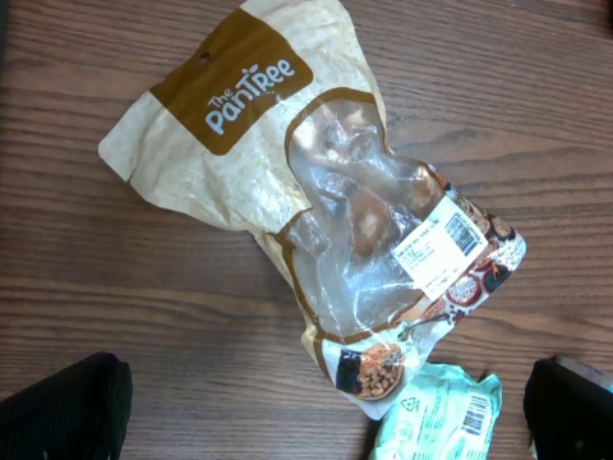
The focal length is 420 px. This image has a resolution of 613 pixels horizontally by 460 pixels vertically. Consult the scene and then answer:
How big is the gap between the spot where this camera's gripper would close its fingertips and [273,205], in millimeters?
120

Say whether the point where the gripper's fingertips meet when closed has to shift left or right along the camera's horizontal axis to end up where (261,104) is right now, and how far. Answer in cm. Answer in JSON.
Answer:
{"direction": "left", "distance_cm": 2.5}

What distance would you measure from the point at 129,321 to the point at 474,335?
0.725ft

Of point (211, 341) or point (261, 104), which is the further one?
point (211, 341)

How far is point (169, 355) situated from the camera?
252 mm

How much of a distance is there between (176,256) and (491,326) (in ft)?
0.693

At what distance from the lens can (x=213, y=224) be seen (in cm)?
22.7

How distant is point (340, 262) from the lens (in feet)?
0.734

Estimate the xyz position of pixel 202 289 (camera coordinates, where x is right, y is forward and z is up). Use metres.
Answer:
(-0.062, 0.251, -0.036)

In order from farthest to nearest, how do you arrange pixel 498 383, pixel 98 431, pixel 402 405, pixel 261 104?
pixel 498 383 → pixel 402 405 → pixel 261 104 → pixel 98 431

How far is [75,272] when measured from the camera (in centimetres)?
24.1

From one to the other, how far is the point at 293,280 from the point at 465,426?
148mm

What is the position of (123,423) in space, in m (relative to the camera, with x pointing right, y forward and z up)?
(-0.044, 0.100, -0.046)

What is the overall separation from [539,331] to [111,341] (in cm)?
28.1

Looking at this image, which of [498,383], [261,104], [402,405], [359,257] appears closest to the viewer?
[261,104]

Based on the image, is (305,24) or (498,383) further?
(498,383)

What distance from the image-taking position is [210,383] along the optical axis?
256mm

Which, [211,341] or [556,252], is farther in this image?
[556,252]

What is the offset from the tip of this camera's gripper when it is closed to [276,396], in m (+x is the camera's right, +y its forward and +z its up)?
(-0.022, 0.167, -0.071)

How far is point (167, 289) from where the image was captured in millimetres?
249

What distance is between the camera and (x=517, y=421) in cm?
28.7

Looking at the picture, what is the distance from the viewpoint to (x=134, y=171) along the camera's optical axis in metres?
0.218

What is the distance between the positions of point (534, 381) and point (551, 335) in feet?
0.764

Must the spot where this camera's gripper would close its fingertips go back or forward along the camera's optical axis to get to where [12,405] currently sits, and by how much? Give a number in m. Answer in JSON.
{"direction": "back", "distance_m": 0.026}

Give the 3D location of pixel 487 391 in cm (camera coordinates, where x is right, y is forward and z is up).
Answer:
(11.8, 26.5, -10.6)

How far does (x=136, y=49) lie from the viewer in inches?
9.32

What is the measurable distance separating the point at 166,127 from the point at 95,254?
0.088 m
